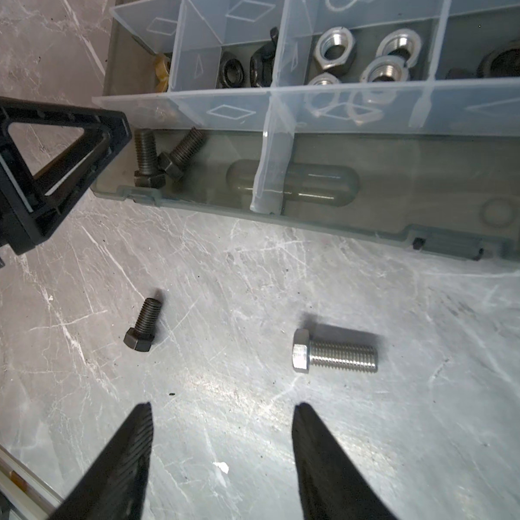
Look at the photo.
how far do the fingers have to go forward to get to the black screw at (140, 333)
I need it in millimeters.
Around 135 millimetres
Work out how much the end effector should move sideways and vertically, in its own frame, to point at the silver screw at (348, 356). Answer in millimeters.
79 millimetres right, then 46 millimetres down
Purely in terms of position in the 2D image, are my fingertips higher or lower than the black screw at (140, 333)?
Lower
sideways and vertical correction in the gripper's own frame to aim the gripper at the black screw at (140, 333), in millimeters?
68 millimetres left, then 84 millimetres down
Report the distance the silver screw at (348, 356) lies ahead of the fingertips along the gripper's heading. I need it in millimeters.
Around 70 millimetres
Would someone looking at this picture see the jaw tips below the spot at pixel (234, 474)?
No
